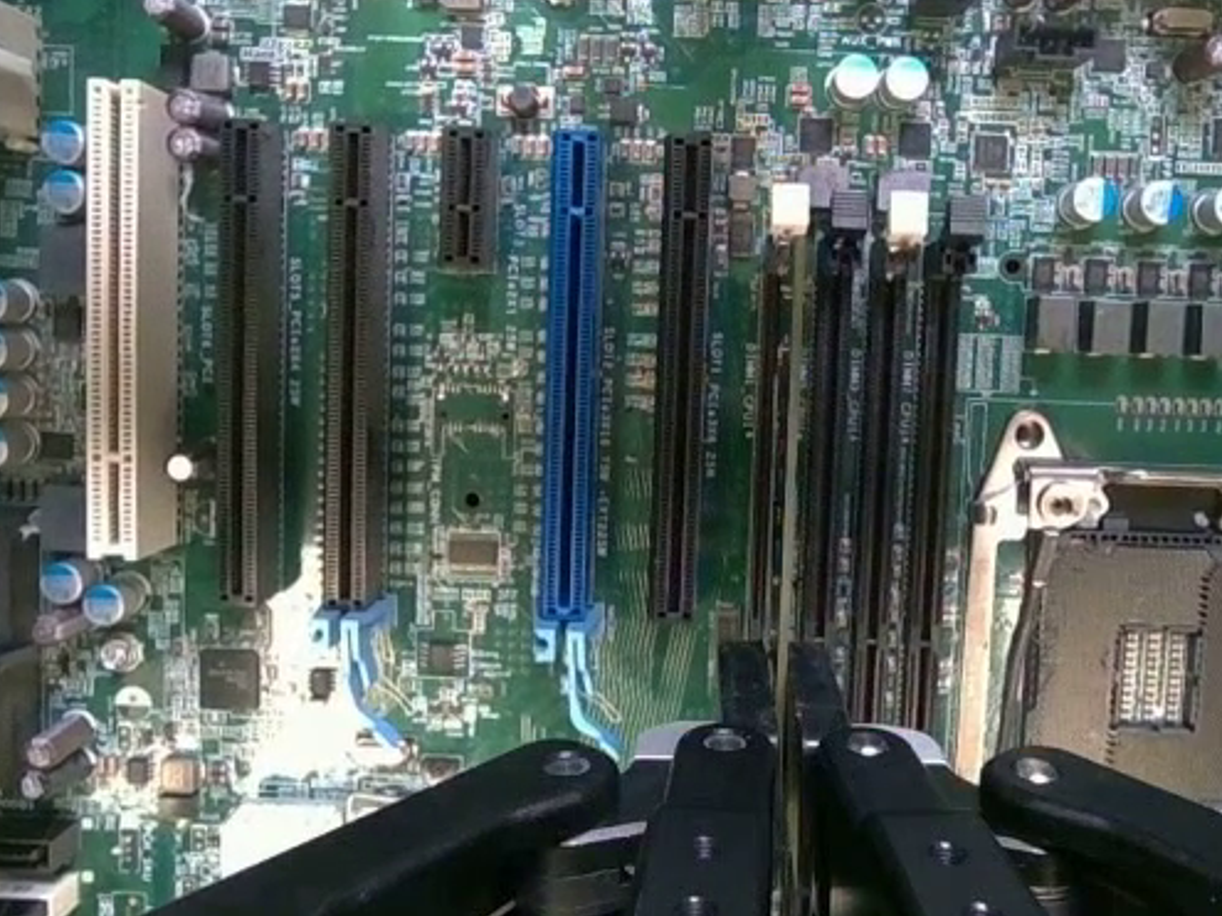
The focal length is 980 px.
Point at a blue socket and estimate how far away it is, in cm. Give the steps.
Pixel: (566, 381)
Edge pixels: (565, 628), (581, 129)
Size in pixels = √((581 − 565)² + (628 − 129)²) = 499 px
Actual size ≈ 9.1 cm
Distance from the camera = focal length × actual size / size in pixels = 980 × 9.1 / 499 = 17.9 cm
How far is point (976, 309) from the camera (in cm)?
18.5
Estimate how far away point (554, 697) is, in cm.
18.9
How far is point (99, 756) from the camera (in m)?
0.189
